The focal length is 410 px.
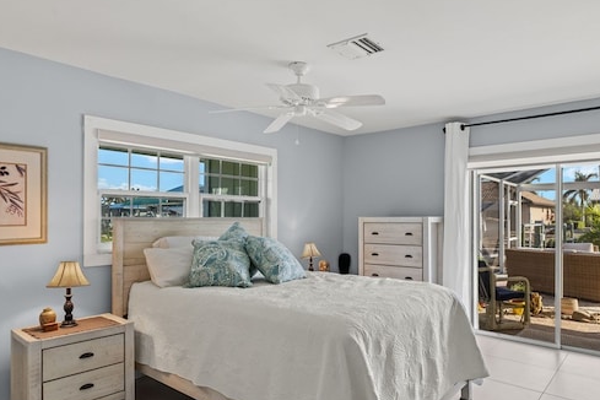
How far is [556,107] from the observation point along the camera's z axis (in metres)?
4.27

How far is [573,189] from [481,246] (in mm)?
1119

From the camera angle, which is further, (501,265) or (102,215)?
(501,265)

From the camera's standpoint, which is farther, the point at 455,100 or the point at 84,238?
the point at 455,100

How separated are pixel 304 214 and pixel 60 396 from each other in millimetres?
3343

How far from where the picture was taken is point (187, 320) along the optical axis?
2.68 metres

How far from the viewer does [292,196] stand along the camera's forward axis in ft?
16.8

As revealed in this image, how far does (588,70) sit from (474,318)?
291cm

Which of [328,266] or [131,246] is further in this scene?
[328,266]

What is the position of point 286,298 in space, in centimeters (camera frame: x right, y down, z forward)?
(-9, 63, 258)

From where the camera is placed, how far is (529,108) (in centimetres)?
443

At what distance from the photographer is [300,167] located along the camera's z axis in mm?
5239

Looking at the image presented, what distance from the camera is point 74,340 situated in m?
2.60

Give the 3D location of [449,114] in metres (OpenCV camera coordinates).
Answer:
(1.69, -0.96, 4.75)

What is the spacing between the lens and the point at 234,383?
229 centimetres

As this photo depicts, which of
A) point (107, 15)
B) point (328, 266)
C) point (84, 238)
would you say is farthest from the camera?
point (328, 266)

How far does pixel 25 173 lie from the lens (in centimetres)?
295

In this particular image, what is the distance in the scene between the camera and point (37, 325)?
9.36 feet

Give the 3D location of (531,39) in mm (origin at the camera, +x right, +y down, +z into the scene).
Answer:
(1541, -1059, 2826)

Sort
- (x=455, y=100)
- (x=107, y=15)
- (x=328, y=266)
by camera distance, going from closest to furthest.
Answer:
(x=107, y=15) < (x=455, y=100) < (x=328, y=266)

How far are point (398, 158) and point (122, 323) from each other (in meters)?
3.89

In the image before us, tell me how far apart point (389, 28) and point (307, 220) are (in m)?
3.01

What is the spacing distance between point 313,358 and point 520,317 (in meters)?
3.75
